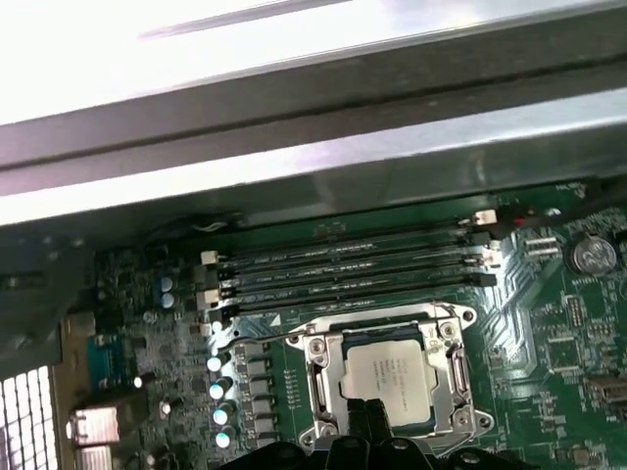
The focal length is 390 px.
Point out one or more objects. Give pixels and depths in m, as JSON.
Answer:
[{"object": "round battery", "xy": [590, 255], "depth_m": 0.197}, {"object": "board", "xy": [578, 343], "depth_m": 0.200}, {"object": "cover", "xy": [453, 367], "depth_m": 0.199}, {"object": "cpu", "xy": [391, 374], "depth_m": 0.200}]

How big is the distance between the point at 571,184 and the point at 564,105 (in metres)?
0.169

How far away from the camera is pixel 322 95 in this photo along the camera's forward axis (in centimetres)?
6.6

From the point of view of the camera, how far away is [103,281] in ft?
0.741

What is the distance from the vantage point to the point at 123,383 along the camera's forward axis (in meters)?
0.222

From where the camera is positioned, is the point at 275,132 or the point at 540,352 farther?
the point at 540,352

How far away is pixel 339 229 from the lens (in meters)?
0.213

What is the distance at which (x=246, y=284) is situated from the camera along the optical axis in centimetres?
21.6

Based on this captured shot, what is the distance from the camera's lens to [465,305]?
20.6cm

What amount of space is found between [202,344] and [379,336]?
9.9 centimetres

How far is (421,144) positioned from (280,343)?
0.558ft

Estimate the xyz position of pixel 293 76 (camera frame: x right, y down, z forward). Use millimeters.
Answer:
(-4, -28, 67)

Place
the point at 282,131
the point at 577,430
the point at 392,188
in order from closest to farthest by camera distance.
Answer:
1. the point at 282,131
2. the point at 392,188
3. the point at 577,430

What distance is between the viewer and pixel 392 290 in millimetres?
208

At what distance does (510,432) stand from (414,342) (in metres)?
0.069

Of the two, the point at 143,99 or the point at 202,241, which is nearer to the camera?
the point at 143,99

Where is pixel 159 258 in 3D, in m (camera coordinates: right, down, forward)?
(-0.089, 0.012, 0.224)

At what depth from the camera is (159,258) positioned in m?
0.224
